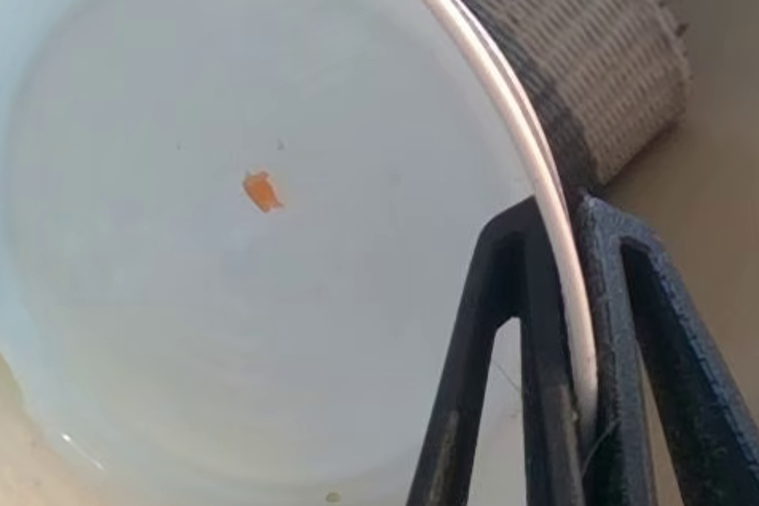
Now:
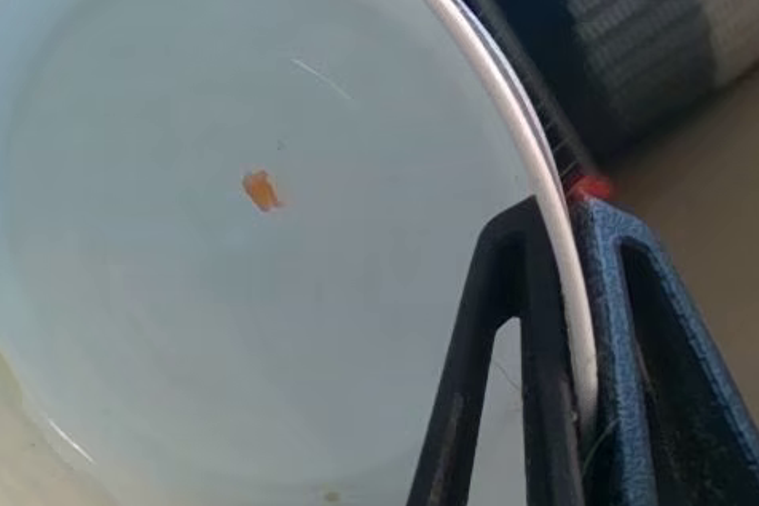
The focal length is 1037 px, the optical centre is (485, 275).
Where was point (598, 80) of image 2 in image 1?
hidden
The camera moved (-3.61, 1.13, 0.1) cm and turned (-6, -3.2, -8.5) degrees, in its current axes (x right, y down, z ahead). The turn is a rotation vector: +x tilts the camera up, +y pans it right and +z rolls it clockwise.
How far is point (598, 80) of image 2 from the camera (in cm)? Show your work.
Match in image 1: hidden, so can't triangulate
Estimated depth ≈ 93.2 cm
